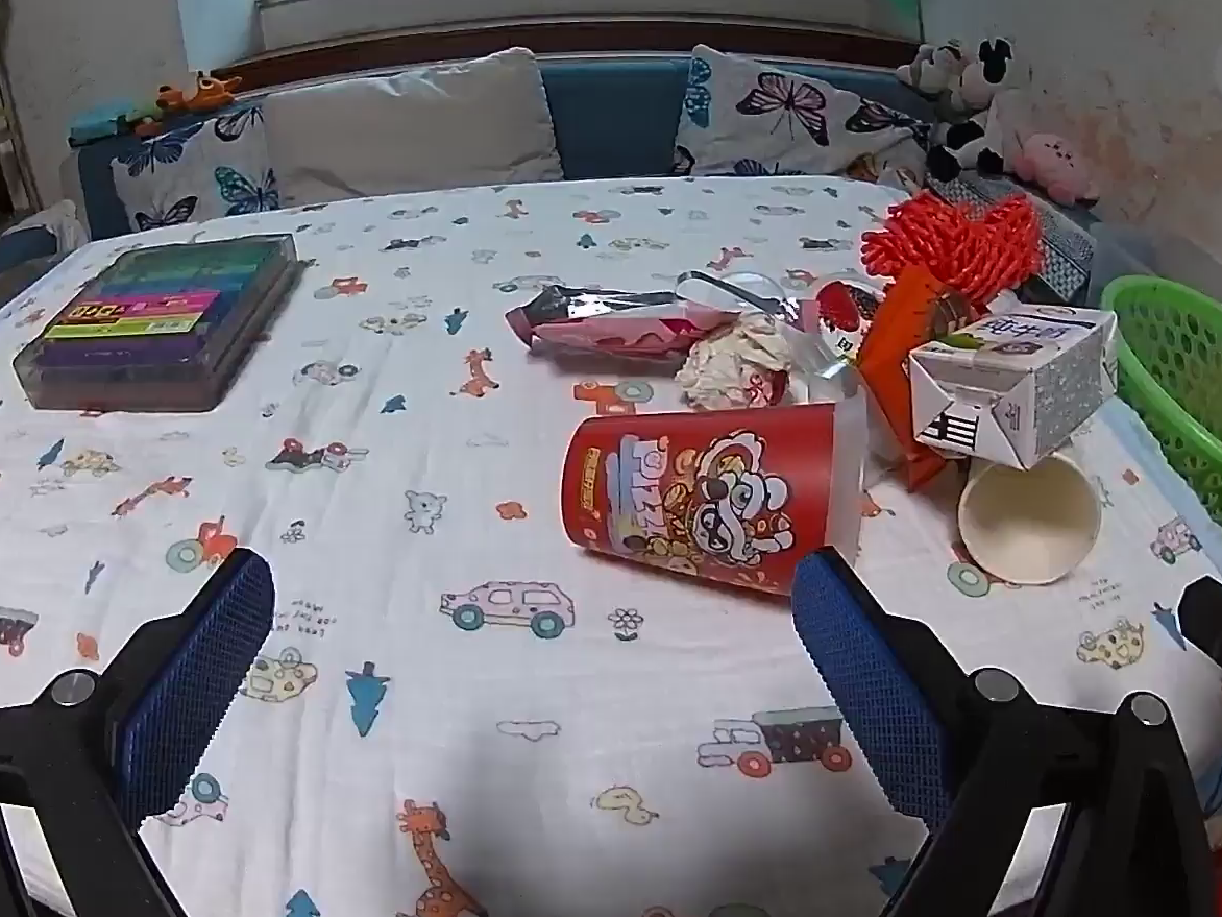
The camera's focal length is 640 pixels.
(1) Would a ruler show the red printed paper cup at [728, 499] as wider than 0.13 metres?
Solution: no
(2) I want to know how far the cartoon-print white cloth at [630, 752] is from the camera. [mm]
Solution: 194 millimetres
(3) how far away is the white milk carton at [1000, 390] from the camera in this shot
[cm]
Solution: 19.5 centimetres
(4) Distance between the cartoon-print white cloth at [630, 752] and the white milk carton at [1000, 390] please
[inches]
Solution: 7.5 inches
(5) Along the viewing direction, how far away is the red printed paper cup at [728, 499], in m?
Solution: 0.213 metres
